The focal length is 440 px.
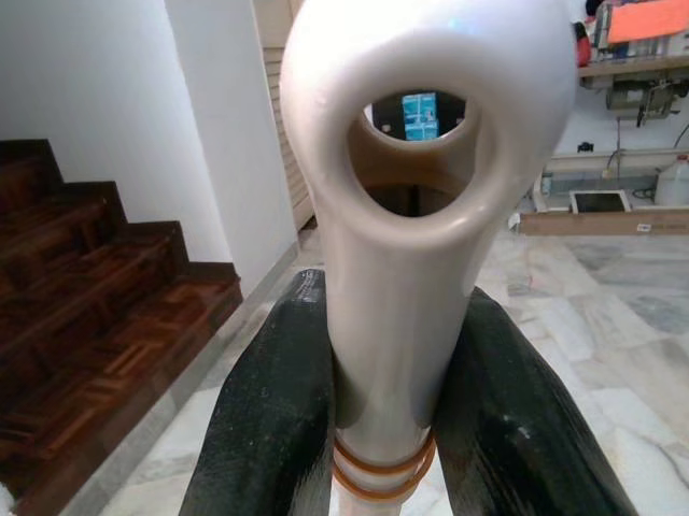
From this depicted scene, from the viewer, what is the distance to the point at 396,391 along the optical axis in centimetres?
7.0

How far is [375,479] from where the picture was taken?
8.9 cm

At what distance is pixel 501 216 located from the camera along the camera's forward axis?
6.0 centimetres

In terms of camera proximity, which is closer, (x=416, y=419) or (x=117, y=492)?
(x=416, y=419)

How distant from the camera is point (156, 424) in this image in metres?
1.099

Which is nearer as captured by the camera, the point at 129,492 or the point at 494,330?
the point at 494,330

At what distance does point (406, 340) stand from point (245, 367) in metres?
0.026

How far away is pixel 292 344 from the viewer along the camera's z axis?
70mm

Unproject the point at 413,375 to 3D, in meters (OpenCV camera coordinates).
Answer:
(0.010, 0.018, 0.067)

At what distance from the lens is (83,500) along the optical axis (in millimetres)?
906

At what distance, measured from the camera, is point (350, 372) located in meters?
0.069

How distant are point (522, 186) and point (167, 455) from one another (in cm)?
120.5

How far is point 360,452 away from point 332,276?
0.042 metres

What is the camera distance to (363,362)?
0.219 ft

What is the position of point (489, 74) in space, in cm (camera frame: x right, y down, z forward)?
(1.8, -2.3, 5.5)

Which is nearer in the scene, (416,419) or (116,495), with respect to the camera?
(416,419)

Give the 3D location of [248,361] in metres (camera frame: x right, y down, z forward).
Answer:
(-0.016, 0.017, 0.070)

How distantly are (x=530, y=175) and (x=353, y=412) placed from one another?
0.156 feet

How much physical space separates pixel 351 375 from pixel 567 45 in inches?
2.21

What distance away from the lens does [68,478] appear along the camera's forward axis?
34.43 inches
